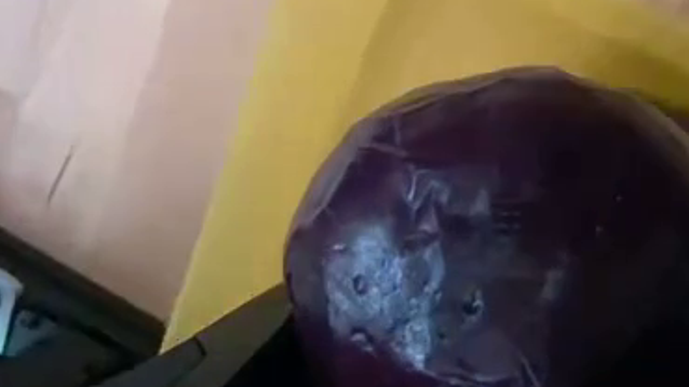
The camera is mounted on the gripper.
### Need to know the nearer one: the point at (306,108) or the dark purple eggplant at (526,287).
The dark purple eggplant at (526,287)

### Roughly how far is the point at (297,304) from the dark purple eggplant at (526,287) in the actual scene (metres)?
0.033 m

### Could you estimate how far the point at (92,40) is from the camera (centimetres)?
24.7 cm

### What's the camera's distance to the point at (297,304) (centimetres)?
8.6 cm

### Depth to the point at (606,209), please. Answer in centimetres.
6.8 cm

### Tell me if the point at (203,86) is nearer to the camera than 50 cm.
Yes

